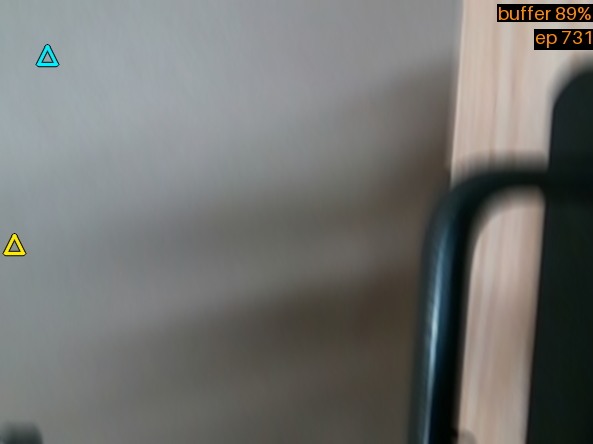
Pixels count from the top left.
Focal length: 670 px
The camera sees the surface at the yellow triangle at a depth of 0.364 m.
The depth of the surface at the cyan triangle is 0.353 m.
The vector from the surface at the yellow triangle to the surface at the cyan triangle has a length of 0.104 m.
